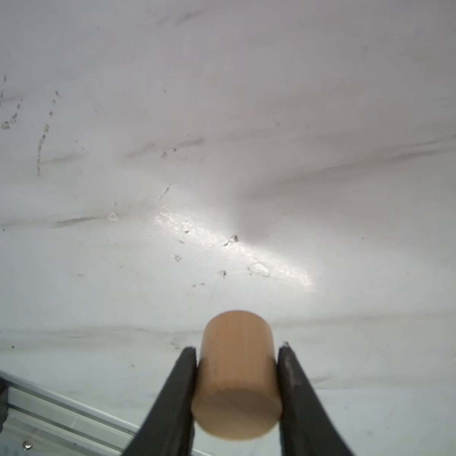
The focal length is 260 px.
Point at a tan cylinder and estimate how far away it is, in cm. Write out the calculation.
Pixel: (237, 401)
Endpoints: (197, 380), (275, 370)
Size in pixels = √((275 - 197)² + (380 - 370)²) = 79 px
Physical size ≈ 2.6 cm
Depth = focal length · physical size / size in pixels = 260 · 2.6 / 79 = 8.6 cm
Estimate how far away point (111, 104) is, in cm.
13.4
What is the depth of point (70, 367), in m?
0.207
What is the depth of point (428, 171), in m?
0.127
